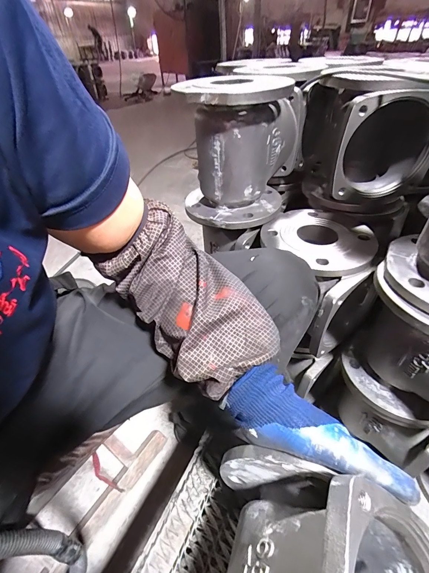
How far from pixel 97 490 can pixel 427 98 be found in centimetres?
84.0

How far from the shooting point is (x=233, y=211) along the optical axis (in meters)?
0.510

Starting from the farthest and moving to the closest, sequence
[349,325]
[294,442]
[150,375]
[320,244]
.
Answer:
1. [349,325]
2. [320,244]
3. [150,375]
4. [294,442]

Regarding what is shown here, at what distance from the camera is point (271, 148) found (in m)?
0.472

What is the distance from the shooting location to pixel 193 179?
177.5 centimetres

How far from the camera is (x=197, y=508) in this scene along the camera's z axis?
370 millimetres

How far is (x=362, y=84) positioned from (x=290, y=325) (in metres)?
0.346

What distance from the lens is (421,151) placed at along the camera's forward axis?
462mm

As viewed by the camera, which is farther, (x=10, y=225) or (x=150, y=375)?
(x=150, y=375)

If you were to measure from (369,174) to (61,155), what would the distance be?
0.574 metres

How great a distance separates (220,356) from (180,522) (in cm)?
25.0

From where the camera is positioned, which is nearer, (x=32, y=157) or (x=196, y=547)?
(x=32, y=157)

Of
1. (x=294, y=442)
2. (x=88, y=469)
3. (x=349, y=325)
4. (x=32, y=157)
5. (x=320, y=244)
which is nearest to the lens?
(x=32, y=157)

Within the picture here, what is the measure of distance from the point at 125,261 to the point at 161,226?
0.048 metres

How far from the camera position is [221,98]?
0.366 m

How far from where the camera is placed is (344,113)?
1.405 ft

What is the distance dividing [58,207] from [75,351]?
0.198 m

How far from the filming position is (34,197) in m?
0.191

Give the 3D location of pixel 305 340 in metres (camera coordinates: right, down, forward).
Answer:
(0.163, 0.096, 0.519)

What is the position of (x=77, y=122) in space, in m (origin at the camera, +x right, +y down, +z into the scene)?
(-0.088, -0.106, 0.188)

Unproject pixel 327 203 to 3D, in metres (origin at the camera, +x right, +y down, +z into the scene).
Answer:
(0.204, -0.149, 0.527)

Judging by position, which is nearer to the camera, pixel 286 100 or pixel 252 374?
pixel 252 374

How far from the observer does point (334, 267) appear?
414 millimetres
